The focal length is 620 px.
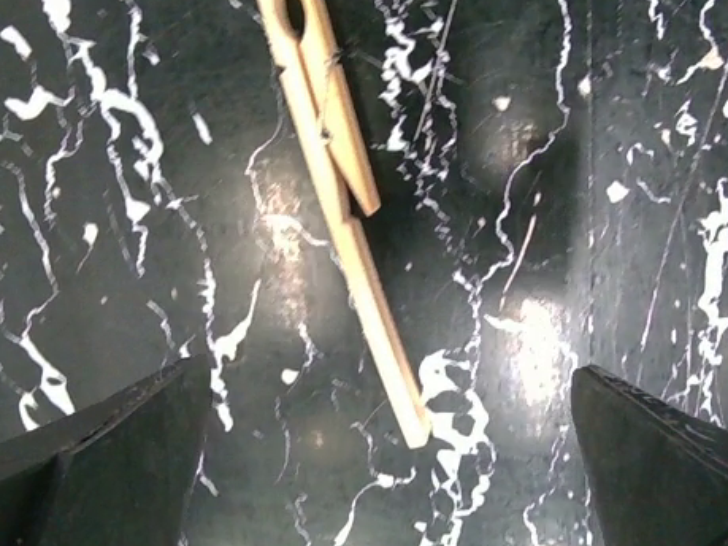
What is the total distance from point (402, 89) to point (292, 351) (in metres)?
0.103

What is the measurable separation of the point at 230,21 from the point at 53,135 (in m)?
0.077

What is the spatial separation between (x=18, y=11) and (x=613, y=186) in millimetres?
209

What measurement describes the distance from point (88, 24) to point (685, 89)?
0.198 metres

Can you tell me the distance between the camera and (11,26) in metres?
0.218

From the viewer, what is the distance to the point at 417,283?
222mm

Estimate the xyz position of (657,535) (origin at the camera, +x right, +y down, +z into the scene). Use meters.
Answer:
(0.049, 0.044, 0.098)

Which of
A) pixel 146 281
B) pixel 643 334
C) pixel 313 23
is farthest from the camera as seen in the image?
pixel 146 281

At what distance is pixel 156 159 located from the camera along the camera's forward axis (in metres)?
0.224

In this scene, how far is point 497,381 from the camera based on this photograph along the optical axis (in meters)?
0.228

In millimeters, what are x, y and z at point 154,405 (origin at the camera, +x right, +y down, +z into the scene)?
(-38, 24, 115)

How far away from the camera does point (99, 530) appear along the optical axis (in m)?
0.093

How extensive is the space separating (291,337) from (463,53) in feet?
0.386

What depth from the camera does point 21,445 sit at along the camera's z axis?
0.092 metres

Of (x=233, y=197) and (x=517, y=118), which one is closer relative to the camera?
(x=517, y=118)

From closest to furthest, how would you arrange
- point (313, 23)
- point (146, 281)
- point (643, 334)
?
point (313, 23) < point (643, 334) < point (146, 281)

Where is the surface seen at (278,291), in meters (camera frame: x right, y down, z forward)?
(-0.031, 0.007, 0.231)

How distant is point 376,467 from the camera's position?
245 mm

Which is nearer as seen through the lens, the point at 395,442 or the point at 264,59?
the point at 264,59

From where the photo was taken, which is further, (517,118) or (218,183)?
(218,183)

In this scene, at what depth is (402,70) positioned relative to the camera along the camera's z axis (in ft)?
0.670

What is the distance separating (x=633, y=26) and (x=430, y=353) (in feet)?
0.422

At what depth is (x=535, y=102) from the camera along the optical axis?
0.201 metres
